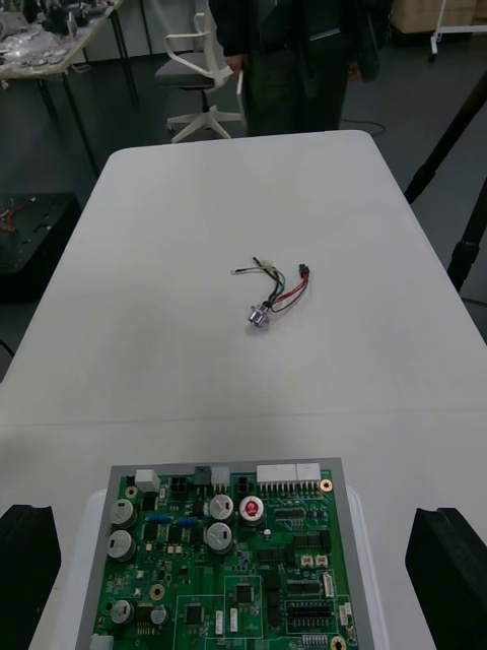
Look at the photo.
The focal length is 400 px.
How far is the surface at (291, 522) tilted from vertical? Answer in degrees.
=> 84 degrees
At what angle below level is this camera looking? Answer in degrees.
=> 47 degrees
